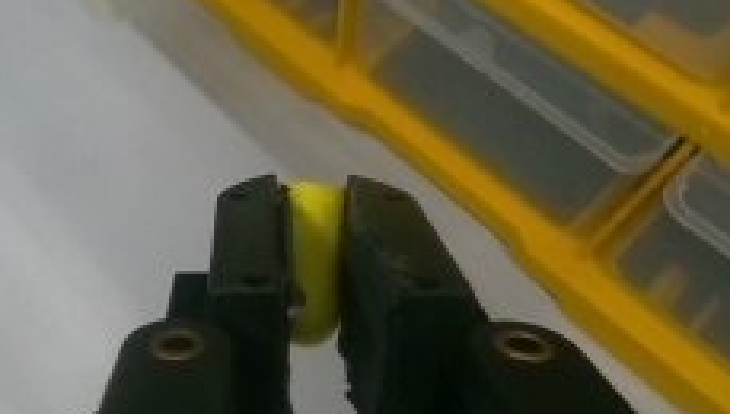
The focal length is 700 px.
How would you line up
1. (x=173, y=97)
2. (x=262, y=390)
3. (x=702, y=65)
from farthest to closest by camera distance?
1. (x=173, y=97)
2. (x=702, y=65)
3. (x=262, y=390)

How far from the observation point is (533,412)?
6.4cm

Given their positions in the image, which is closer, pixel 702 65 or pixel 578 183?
pixel 702 65

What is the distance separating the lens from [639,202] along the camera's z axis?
0.729 feet

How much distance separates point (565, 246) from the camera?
267 millimetres

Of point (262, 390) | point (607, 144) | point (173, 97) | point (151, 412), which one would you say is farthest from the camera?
point (173, 97)

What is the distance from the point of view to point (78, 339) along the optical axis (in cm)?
26.0

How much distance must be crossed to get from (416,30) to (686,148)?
9.2cm

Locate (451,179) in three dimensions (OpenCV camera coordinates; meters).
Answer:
(0.032, -0.011, 0.282)

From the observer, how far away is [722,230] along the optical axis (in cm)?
19.5

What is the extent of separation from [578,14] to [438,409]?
0.467ft

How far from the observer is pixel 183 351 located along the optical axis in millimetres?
70

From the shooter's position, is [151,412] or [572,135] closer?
[151,412]

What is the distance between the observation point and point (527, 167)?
0.831 ft

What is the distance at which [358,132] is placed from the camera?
0.312m

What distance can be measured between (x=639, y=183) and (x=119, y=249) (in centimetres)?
19.2

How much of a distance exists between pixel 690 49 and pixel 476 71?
0.068 meters

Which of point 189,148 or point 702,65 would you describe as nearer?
point 702,65

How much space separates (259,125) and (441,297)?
243 mm

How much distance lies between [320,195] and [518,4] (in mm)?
119

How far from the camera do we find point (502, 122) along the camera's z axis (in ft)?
0.806

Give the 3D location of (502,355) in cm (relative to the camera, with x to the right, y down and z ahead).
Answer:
(1.3, 1.5, 7.2)

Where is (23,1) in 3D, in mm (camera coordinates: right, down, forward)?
(-175, -106, 331)
